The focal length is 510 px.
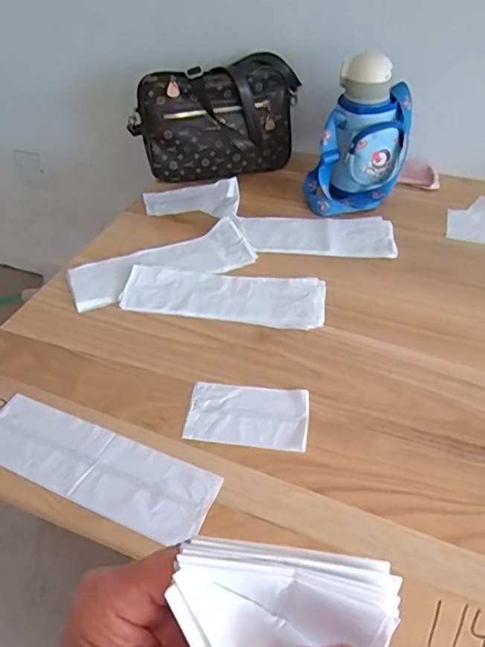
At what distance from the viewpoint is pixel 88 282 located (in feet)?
2.191

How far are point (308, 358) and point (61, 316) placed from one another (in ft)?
1.017

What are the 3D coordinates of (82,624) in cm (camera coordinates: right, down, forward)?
(-6.2, 11.7, 19.6)

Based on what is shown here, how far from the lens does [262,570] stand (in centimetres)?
18.0

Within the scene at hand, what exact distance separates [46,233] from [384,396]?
110.1 centimetres

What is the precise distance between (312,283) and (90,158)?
85.9 cm

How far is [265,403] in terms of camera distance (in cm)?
53.5

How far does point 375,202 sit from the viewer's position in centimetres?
79.6

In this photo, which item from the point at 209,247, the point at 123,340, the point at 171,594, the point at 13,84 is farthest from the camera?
the point at 13,84

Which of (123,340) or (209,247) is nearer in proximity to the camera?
(123,340)

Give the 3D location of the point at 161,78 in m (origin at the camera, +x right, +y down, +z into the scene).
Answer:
(-0.122, -0.371, 0.766)

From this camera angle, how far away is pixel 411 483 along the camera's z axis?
471mm

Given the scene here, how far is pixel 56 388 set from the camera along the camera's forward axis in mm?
557

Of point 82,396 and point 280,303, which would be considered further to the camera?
point 280,303

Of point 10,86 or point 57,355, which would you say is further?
point 10,86

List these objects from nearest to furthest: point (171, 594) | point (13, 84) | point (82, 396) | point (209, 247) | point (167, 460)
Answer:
point (171, 594) → point (167, 460) → point (82, 396) → point (209, 247) → point (13, 84)

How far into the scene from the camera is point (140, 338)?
0.612 m

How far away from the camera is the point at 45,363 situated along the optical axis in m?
0.583

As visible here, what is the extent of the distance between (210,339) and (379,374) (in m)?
0.200

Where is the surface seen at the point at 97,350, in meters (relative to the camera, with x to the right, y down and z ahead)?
(-0.171, 0.032, 0.596)

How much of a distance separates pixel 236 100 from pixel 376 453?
1.938ft

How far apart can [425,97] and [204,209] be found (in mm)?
570

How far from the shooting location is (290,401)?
536mm
